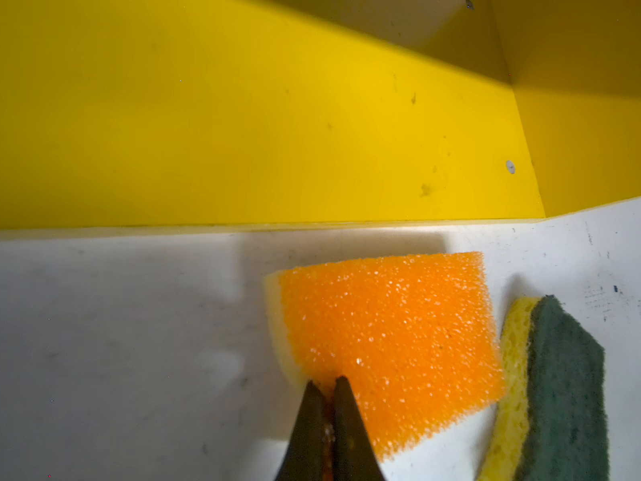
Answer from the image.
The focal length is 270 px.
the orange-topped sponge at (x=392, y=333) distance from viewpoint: 109 mm.
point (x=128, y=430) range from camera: 89 mm.
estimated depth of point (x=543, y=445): 133 mm.
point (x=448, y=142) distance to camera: 164 mm.
